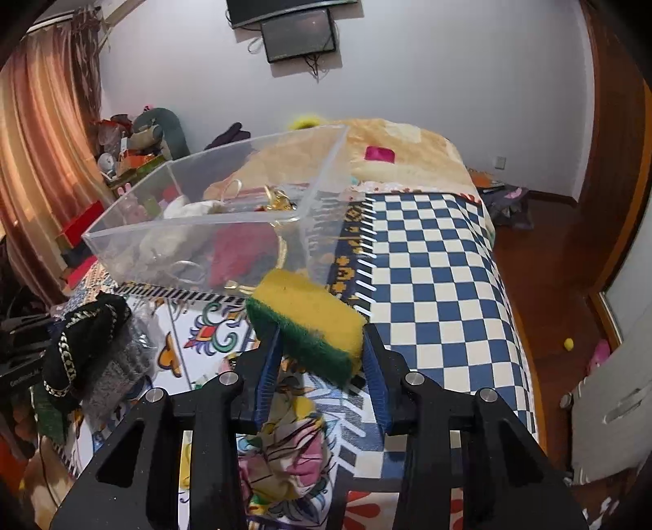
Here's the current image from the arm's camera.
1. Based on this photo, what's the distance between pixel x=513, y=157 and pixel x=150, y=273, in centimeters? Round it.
196 cm.
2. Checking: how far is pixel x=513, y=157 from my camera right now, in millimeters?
1208 mm.
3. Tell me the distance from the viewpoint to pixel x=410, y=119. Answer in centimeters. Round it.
124 cm.
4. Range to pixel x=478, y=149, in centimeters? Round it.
126 cm.
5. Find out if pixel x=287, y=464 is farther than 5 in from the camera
No.
